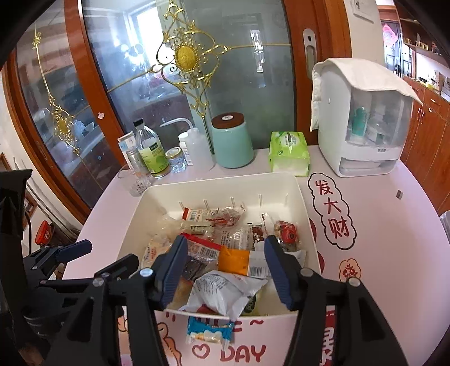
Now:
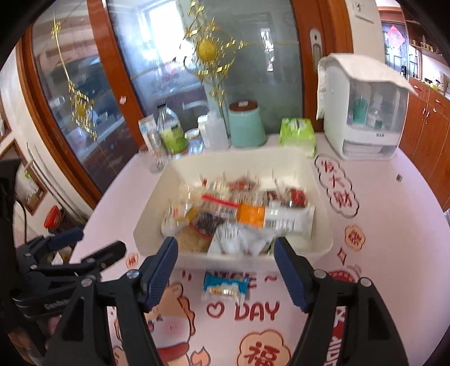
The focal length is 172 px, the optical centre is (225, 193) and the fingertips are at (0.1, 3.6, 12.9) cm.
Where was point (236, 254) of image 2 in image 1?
[218, 309]
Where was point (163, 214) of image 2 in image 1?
[142, 251]
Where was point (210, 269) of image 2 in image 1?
[192, 315]
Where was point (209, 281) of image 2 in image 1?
[193, 326]
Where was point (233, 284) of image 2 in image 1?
[216, 332]
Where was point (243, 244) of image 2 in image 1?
[223, 302]
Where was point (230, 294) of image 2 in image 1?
[214, 341]
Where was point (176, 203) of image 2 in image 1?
[154, 241]
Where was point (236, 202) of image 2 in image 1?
[218, 242]
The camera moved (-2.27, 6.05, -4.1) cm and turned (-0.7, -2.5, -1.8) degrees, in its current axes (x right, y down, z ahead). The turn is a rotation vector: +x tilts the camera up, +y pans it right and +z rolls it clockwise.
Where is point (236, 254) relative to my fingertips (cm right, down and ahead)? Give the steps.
Same point in image 1: (218, 309)
Lens distortion: too large to triangulate
Depth: about 20.8 cm
Right of the camera: about 1.4 cm
Down from the camera: about 7.7 cm
Offset = (right, down, depth) - fingertips = (1.4, 7.7, 20.8) - (0.1, 3.6, 12.9) = (1.3, 4.1, 7.9) cm
Between the fingers? no
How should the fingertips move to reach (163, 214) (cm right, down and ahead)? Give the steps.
Same point in image 1: (142, 251)
Lens distortion: too large to triangulate
Depth: about 35.1 cm
Right of the camera: about -13.4 cm
Down from the camera: about 4.5 cm
Offset = (right, down, depth) - fingertips = (-13.4, 4.5, 35.1) - (0.1, 3.6, 12.9) = (-13.5, 0.9, 22.2) cm
Between the fingers? no
